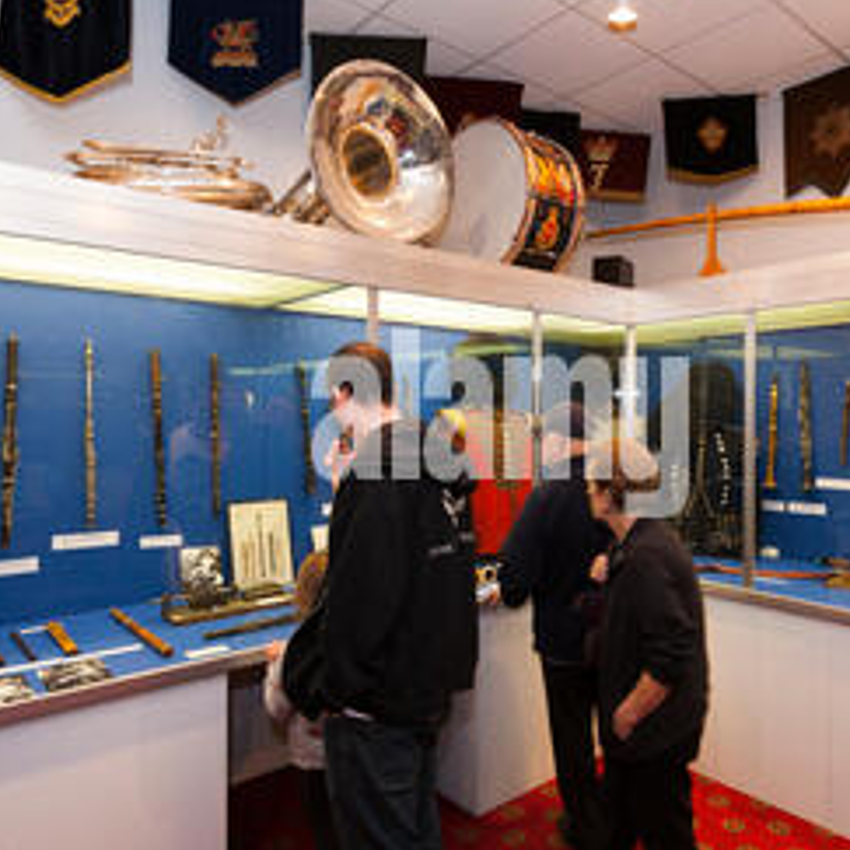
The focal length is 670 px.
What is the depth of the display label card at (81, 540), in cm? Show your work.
Edges: (51, 543), (119, 537)
Physical size ≈ 28.2 cm
Size in the image = sqrt((119 - 51)^2 + (543 - 537)^2) = 68 px
Distance = focal length * physical size / size in the image = 670 * 28.2 / 68 = 277.9 cm
